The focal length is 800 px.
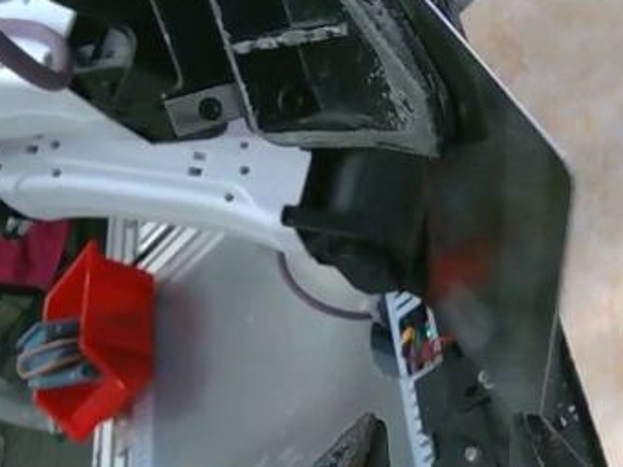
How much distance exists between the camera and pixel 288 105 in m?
0.206

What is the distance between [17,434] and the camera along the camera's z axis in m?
3.433

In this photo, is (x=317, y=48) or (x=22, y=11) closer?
(x=317, y=48)

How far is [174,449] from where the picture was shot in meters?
0.787

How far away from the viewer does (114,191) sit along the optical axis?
50.1cm

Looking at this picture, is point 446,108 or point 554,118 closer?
point 446,108

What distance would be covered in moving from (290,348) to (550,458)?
0.597 meters

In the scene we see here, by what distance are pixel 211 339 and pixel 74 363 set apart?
0.481 ft

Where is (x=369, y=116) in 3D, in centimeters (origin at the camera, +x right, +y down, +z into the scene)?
(1.3, -2.5, 17.8)

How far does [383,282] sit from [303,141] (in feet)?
0.961

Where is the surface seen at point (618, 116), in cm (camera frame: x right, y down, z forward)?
(20.2, -7.9, 50.8)

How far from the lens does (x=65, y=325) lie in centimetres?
86.4

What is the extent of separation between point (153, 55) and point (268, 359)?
1.438 feet

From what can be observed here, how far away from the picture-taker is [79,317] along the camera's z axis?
86.3 cm

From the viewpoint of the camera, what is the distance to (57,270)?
1627 millimetres

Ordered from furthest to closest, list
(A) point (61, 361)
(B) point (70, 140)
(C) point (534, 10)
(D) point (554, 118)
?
(A) point (61, 361)
(C) point (534, 10)
(D) point (554, 118)
(B) point (70, 140)

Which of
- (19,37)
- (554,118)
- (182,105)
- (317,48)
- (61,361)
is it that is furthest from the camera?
(61,361)

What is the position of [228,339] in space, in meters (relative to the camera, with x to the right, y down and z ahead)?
(-0.077, 0.103, 0.789)

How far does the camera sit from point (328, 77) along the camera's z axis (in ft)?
0.633

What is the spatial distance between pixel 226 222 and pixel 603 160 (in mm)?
243

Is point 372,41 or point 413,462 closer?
point 372,41

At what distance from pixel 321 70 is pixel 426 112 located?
56mm

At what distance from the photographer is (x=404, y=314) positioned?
59.5cm
